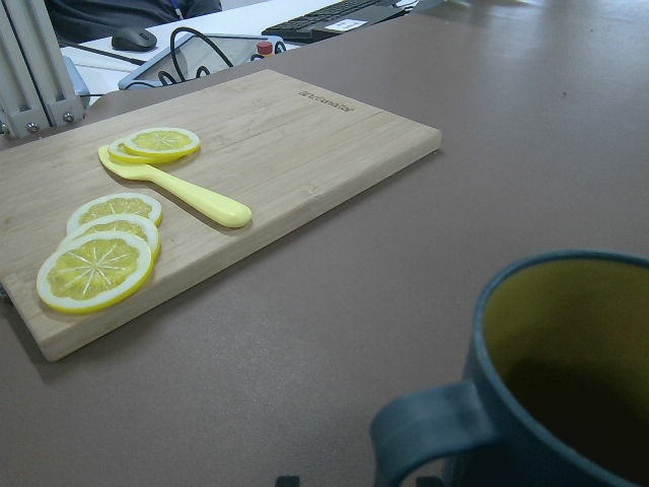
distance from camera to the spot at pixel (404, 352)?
236 mm.
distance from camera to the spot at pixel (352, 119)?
421 mm.
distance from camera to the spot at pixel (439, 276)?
280 mm.
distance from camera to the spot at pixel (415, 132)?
397 mm.
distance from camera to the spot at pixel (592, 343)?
156 mm.
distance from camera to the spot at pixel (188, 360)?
235 mm.
